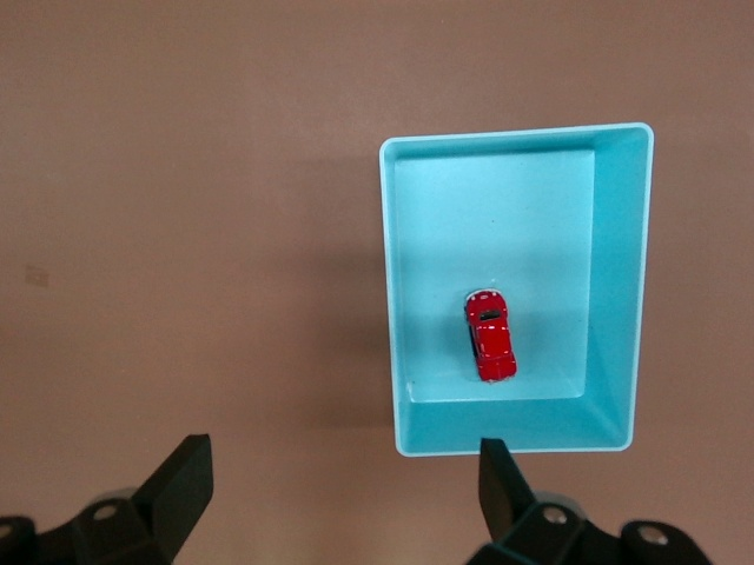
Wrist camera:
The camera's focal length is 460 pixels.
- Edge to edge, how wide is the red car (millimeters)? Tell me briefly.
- Something like 40 mm.
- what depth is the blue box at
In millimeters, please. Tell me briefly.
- About 514 mm.
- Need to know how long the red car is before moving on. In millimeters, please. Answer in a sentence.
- It's about 104 mm long.
